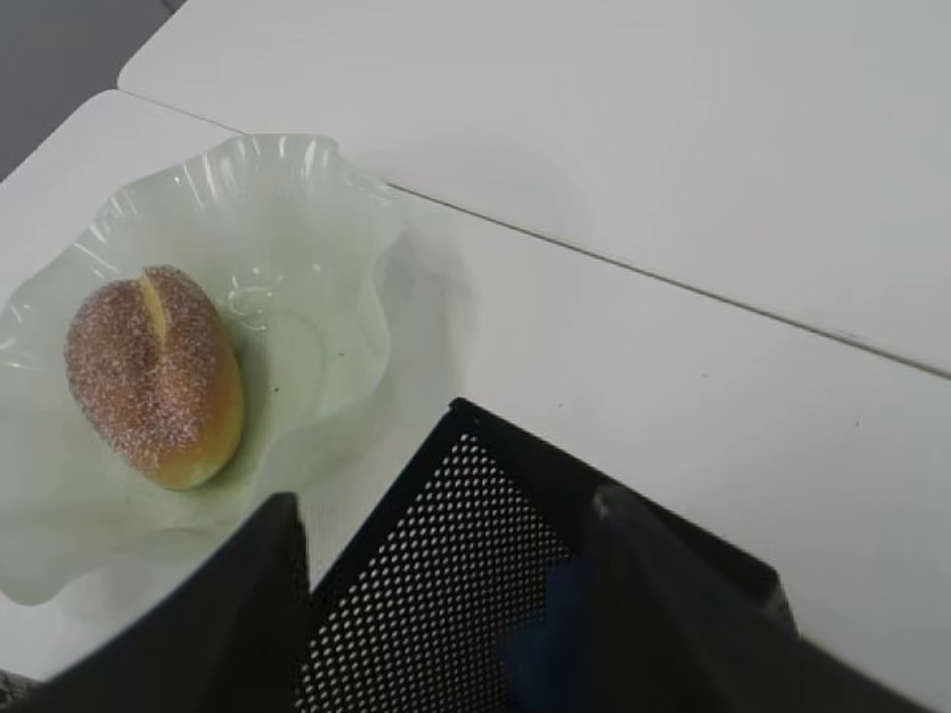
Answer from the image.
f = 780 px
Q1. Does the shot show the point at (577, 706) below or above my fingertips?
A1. In the shot, the point at (577, 706) is below the fingertips.

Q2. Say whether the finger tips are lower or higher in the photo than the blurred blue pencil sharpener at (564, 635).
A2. In the photo, the finger tips appear higher than the blurred blue pencil sharpener at (564, 635).

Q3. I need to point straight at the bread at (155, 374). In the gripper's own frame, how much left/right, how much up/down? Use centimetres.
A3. To line the gripper up with the bread at (155, 374) in its own frame, it should move 11 centimetres to the left and 6 centimetres down.

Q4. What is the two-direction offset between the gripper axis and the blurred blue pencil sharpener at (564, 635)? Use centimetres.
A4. To center the blurred blue pencil sharpener at (564, 635) on the tool axis, the gripper moves 3 centimetres to the right and 8 centimetres down.

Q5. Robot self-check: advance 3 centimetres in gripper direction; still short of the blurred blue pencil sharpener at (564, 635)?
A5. yes

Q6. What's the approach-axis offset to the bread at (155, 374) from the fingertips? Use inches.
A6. Something like 7 inches.

